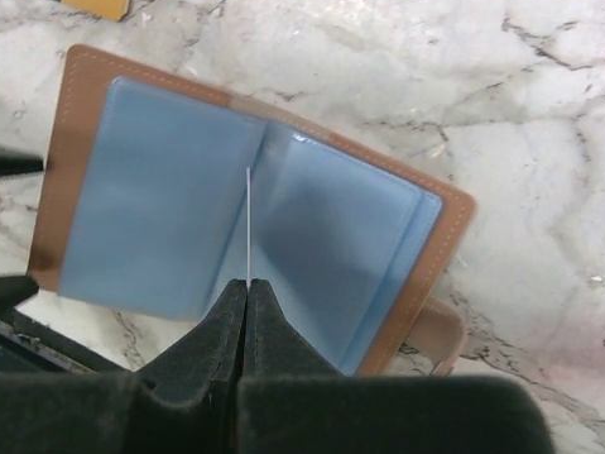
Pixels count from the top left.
The difference in camera distance, the point at (179,9) minus the point at (176,118), is 1.3 inches.
Of the point at (163,43) and the point at (346,20), the lower depth value goes to the point at (346,20).
Going straight from the point at (163,43) to the point at (330,22) covers 2.9 inches.
The depth of the point at (330,22) is 7.1 inches.
The vector from the point at (63,8) to the point at (222,84) has a length of 3.6 inches.
The camera is separated from the point at (63,8) by 8.7 inches.
